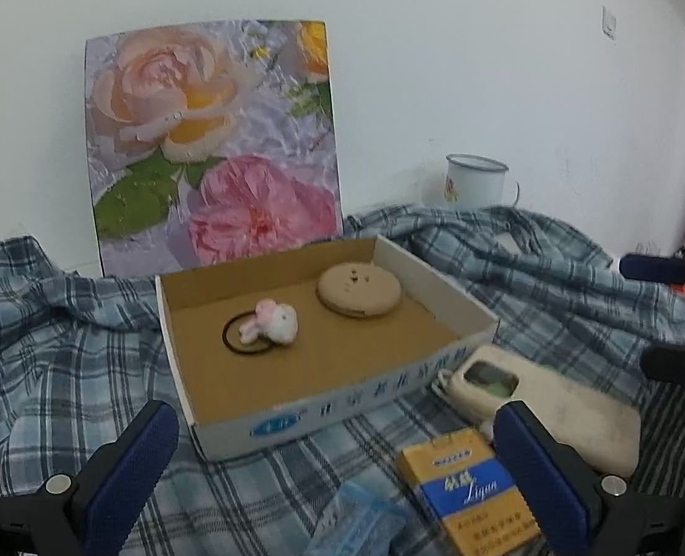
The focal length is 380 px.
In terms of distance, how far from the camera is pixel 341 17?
46.1cm

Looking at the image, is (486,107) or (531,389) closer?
(531,389)

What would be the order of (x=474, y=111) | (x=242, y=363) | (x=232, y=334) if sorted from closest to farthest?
(x=242, y=363)
(x=232, y=334)
(x=474, y=111)

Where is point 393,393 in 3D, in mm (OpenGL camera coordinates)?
(36, -79, -252)

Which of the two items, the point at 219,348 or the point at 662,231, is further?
the point at 662,231

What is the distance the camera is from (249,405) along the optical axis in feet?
0.81

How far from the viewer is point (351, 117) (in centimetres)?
54.8

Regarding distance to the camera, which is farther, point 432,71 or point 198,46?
point 432,71

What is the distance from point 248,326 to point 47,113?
37.5 cm

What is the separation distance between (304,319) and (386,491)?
0.18 metres

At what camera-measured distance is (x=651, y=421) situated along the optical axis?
0.21 metres

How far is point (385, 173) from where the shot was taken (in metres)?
0.62

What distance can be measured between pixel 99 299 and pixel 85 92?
238mm

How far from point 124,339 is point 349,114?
44.3cm

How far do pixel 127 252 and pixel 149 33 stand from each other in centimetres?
25.8

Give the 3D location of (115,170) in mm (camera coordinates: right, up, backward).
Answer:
(-247, 120, -351)

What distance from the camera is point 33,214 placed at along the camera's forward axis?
370mm

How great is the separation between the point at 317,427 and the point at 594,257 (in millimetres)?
445

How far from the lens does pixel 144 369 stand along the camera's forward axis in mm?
262

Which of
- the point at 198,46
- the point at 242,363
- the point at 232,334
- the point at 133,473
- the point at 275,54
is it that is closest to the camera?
the point at 133,473

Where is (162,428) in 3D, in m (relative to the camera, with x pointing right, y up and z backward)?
(-0.050, -0.042, -0.092)

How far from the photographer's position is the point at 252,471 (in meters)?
0.20

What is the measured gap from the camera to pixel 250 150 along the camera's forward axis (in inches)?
16.17
